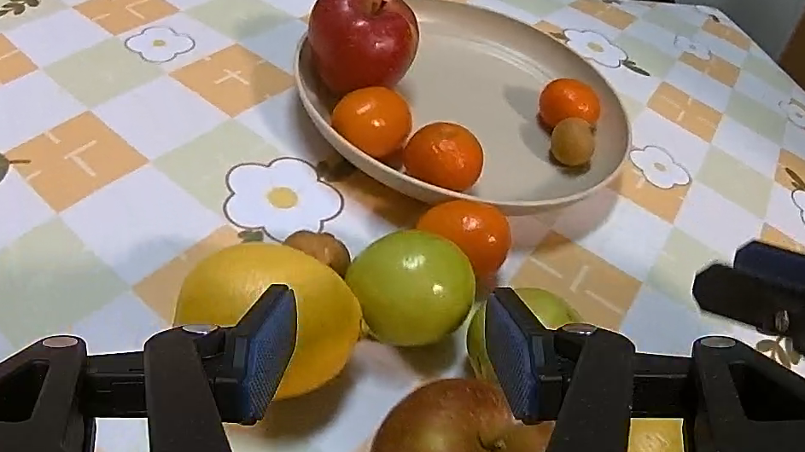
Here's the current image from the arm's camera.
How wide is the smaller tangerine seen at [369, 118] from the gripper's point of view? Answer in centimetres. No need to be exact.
4 centimetres
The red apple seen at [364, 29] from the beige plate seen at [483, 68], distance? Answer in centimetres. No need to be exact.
11 centimetres
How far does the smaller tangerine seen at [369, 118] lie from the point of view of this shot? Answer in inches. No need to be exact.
12 inches
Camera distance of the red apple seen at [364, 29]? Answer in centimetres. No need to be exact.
33 centimetres
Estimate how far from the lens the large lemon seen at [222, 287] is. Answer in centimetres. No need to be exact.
19 centimetres
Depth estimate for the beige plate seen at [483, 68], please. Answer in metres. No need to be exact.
0.41 metres
